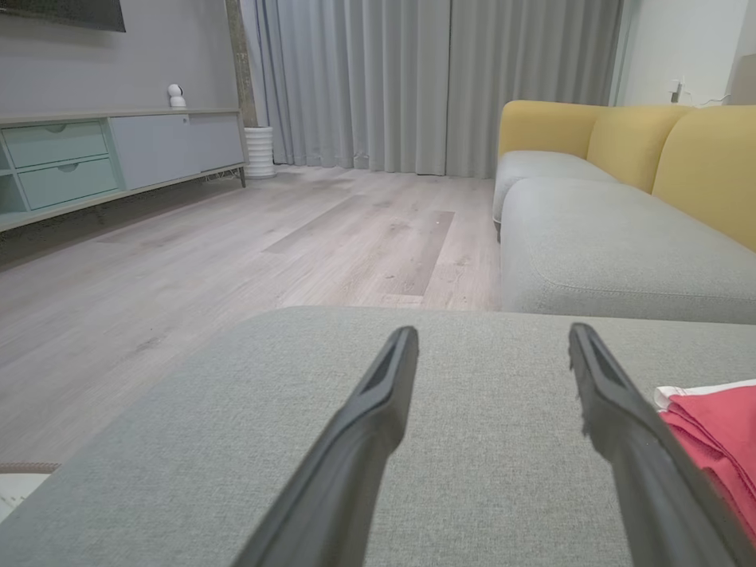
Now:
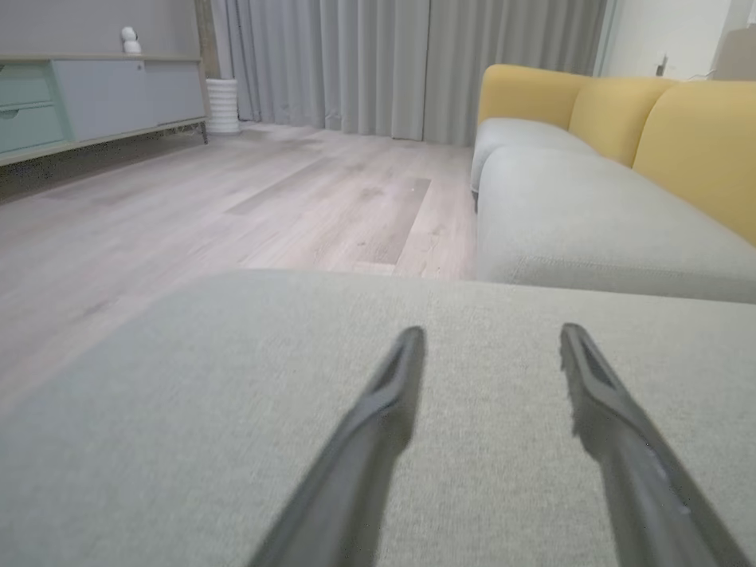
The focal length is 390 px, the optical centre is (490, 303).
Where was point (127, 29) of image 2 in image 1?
[173, 86]
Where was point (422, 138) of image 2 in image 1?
[445, 173]
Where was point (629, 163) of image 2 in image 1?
[648, 189]
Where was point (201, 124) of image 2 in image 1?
[239, 169]
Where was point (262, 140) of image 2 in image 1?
[295, 182]
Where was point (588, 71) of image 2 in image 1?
[603, 101]
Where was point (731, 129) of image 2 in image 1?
[748, 152]
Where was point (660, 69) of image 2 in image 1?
[674, 96]
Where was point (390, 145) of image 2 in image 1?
[415, 181]
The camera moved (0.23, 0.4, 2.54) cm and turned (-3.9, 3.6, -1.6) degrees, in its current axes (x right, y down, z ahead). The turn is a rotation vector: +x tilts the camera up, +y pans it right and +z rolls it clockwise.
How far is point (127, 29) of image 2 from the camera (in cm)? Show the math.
Match in image 1: (173, 86)
Lens distortion: too large to triangulate
Depth by eye ≈ 213.2 cm
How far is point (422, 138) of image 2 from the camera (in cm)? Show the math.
Match in image 1: (445, 173)
Lens distortion: small
With the camera's turn undone = (445, 173) rotated by (3.9, -3.6, 1.6) degrees = (423, 140)
Shift in y = 140 - 138 = 2 px, too small to triangulate
Depth by eye ≈ 364.9 cm
